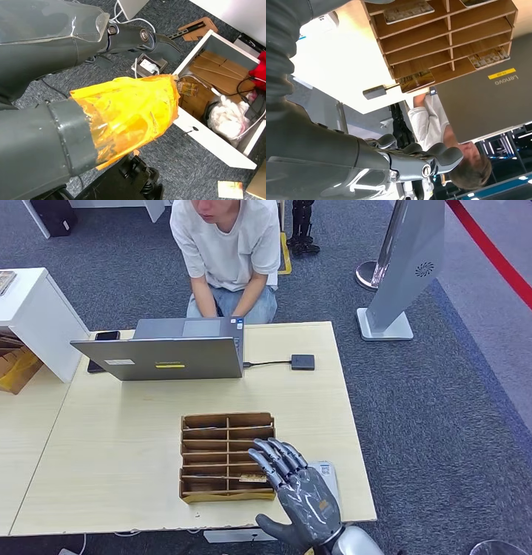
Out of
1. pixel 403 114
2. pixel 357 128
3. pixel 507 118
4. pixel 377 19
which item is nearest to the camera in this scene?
pixel 377 19

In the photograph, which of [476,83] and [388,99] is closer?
[476,83]

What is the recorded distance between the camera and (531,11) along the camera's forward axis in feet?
1.301

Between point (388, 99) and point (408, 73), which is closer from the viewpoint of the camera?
point (408, 73)

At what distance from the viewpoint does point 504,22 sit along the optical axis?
259 mm

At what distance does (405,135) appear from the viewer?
2111 mm

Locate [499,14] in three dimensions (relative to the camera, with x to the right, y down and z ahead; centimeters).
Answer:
(13.8, -11.7, 23.4)

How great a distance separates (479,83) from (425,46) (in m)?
0.242

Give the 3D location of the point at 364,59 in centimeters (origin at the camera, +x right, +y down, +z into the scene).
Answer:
(-7.8, -9.3, 42.0)

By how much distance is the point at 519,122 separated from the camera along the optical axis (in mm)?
359

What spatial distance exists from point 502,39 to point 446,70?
0.100 metres

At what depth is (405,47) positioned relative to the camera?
0.251 m

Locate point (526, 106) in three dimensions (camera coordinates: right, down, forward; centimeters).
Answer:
(28.5, 1.4, 37.3)

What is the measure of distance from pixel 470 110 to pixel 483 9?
0.750 ft

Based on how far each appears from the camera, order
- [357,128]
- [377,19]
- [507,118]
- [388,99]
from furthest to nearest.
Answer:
[357,128] → [388,99] → [507,118] → [377,19]

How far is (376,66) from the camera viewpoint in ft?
1.520

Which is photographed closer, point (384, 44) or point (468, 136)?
point (384, 44)

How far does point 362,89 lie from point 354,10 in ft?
0.919

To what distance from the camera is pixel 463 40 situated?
0.845 feet

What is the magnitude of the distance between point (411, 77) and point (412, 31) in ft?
0.223

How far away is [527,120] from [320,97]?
1532mm

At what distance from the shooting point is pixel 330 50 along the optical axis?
1.185 ft

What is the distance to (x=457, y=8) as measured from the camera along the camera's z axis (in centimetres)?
22.2
